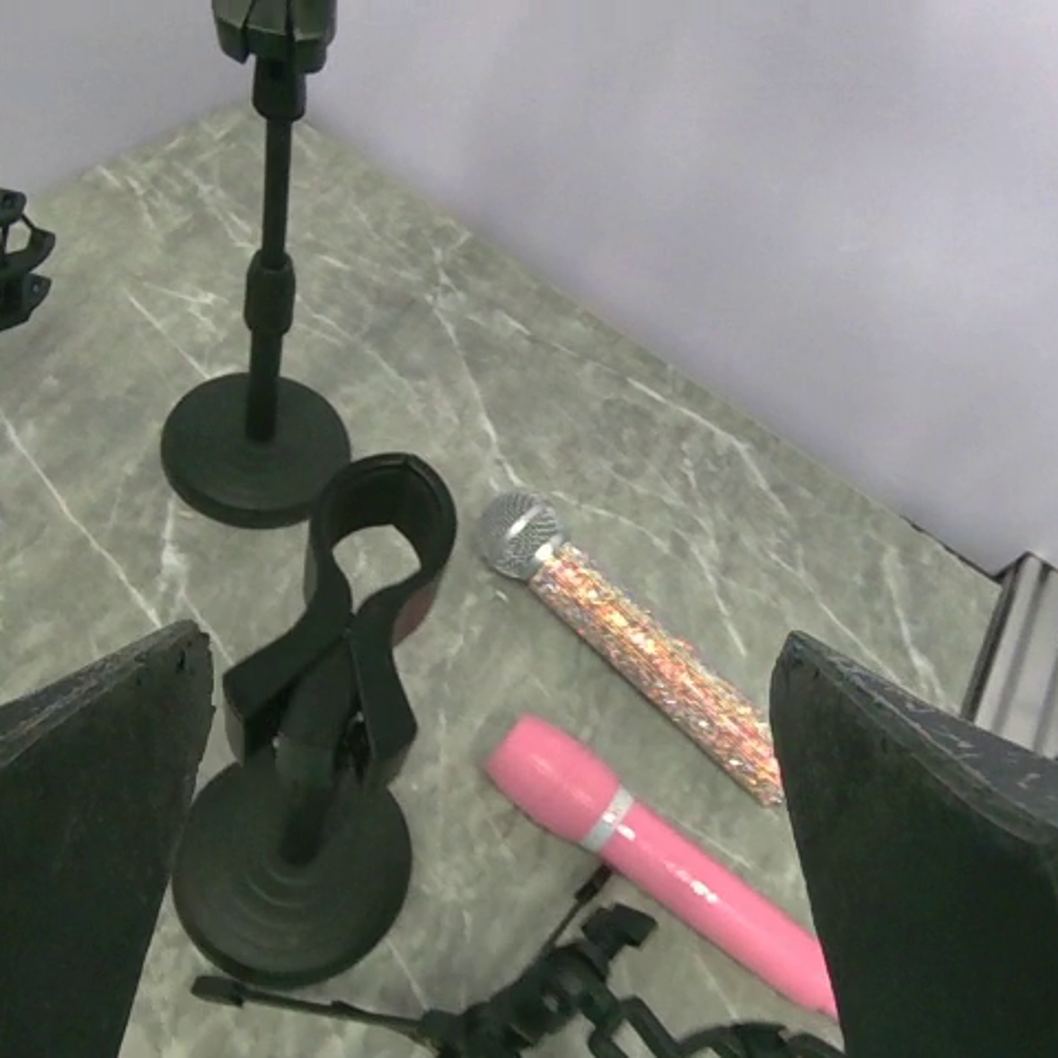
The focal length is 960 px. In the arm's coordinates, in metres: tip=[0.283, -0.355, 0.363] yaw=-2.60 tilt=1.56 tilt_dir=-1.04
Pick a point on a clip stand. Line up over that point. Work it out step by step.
Clip stand: pixel (294, 860)
Where the gripper would land: (301, 1053)
Error right in the picture ≈ -0.016 m
Error up in the picture ≈ 0.073 m
Picture right, in the arm's axes = (cos(yaw), sin(yaw)) = (cos(-2.60), sin(-2.60)) = (-0.857, -0.516)
Picture up, in the arm's axes = (-sin(yaw), cos(yaw)) = (0.516, -0.857)
Move = error right · picture right + error up · picture up = -0.016 · (-0.857, -0.516) + 0.073 · (0.516, -0.857) = (0.051, -0.054) m
Goal = tip + move = (0.283, -0.355) + (0.051, -0.054) = (0.334, -0.409) m
Distance to move = √(0.051² + (-0.054)²) = 0.074 m
Lined up before moving (within 0.02 m)? 0.074 ≥ 0.02, so no
